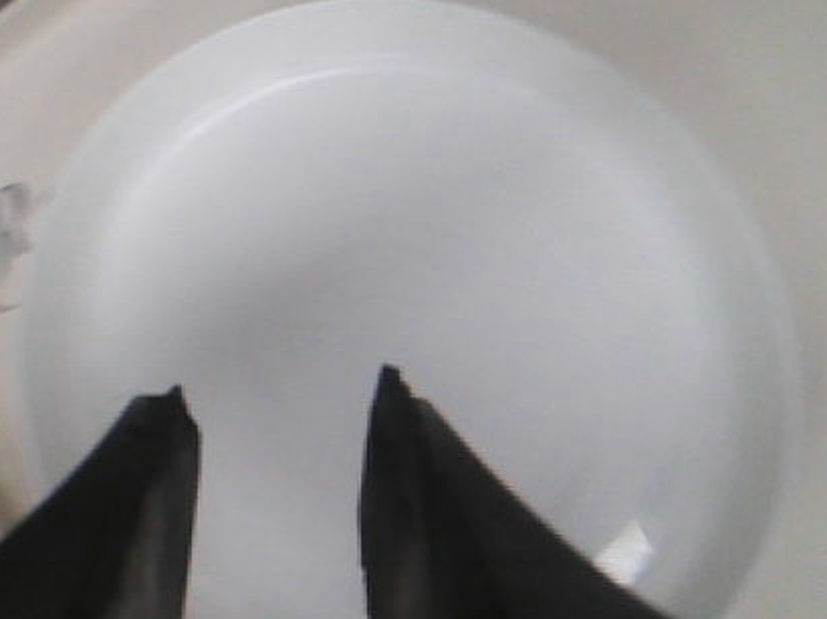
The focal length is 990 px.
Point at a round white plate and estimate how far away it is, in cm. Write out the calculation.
Position in the image: (349, 186)
Endpoints: (46, 480), (752, 224)
Size in pixels = √((752 − 46)² + (480 − 224)²) = 751 px
Actual size ≈ 19.0 cm
Distance from the camera = focal length × actual size / size in pixels = 990 × 19.0 / 751 = 25.0 cm
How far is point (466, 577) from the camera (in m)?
0.083
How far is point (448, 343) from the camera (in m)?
0.253
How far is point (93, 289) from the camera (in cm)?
26.7
